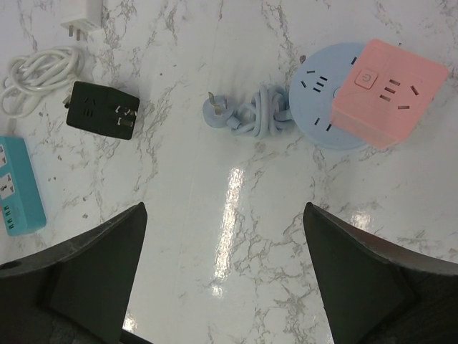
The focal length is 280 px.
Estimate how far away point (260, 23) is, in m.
0.33
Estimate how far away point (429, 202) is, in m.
0.27
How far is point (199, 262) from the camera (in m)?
0.35
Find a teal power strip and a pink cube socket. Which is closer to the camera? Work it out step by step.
Teal power strip: pixel (24, 218), depth ~ 42.3 cm
Pink cube socket: pixel (391, 84), depth ~ 20.2 cm
Compare the depths: 20.2 < 42.3
Closer to the camera: pink cube socket
